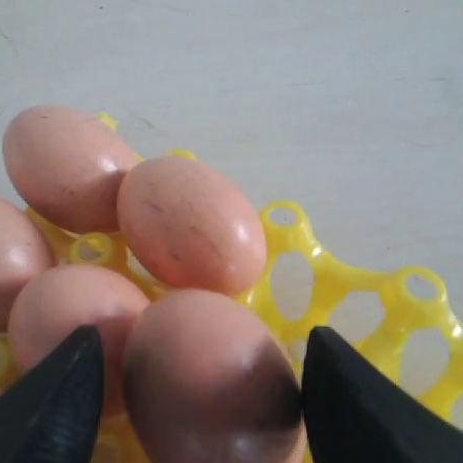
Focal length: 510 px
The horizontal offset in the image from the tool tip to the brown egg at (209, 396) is 0.1 centimeters right.
